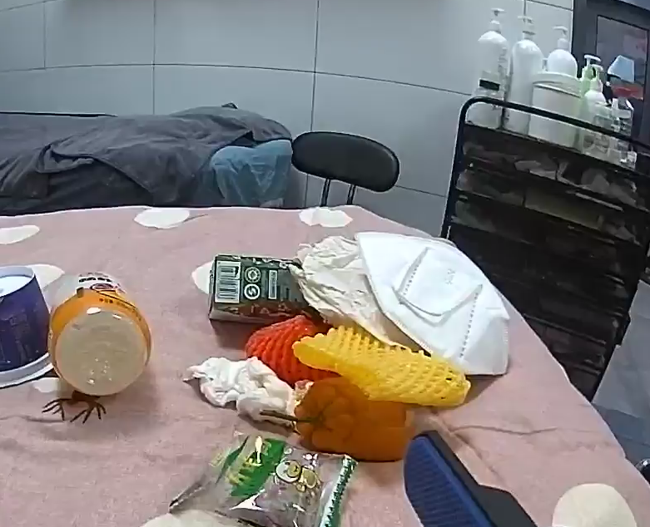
**What depth would a depth sensor at the camera report for pixel (x=430, y=438)? No need to be exact. Don't use digits.**
One hundred nine millimetres

**Distance of pixel (x=525, y=66) from the lens? No need to be exact. Don't use digits.**
One thousand sixty-four millimetres

**Depth reading at pixel (x=7, y=406)? No need to be exact. Don't use digits.**
Two hundred sixty-one millimetres

**What's the range from the camera to pixel (x=570, y=502)? No need to be exact. Don't use digits.**
Two hundred twenty-five millimetres

**Compare the depth of pixel (x=481, y=227) and pixel (x=27, y=342). Which is farther?**
Pixel (x=481, y=227)

